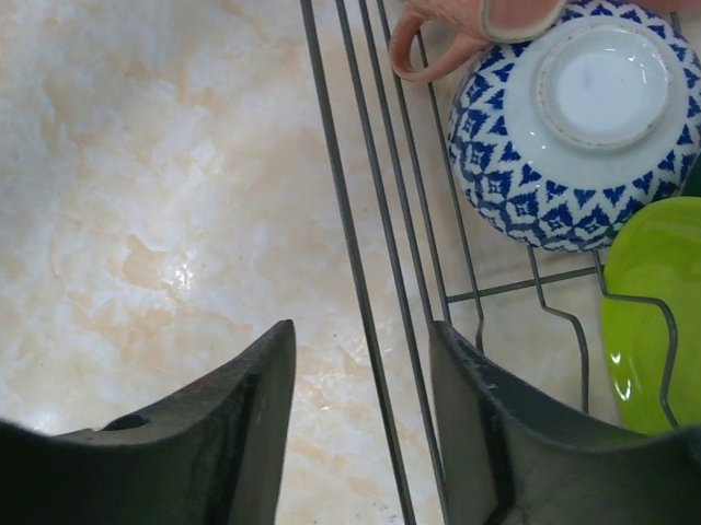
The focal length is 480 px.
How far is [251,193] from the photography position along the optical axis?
0.945ft

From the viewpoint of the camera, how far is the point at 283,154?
0.285 metres

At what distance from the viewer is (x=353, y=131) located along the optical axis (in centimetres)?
27.5

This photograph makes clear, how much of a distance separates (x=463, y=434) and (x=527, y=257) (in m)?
0.175

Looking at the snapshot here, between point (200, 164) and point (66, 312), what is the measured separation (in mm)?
131

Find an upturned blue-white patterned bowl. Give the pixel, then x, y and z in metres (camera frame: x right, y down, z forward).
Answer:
[579, 120], at (0.087, -0.054, 0.174)

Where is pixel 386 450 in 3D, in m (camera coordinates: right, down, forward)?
(0.020, 0.105, 0.263)

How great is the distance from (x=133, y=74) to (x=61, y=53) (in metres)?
0.057

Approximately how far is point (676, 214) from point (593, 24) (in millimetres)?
79

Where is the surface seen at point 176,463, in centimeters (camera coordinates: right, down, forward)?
(-2.0, 2.3, 5.6)

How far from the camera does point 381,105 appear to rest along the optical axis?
0.272m

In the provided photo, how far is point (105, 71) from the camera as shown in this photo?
31.5 cm

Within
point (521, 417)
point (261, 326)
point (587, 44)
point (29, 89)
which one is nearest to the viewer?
point (521, 417)

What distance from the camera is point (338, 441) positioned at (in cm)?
26.9

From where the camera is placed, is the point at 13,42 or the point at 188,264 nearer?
the point at 188,264

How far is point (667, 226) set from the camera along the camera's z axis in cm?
16.7

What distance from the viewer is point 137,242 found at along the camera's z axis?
30.4cm

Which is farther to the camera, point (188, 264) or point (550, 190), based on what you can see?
point (188, 264)
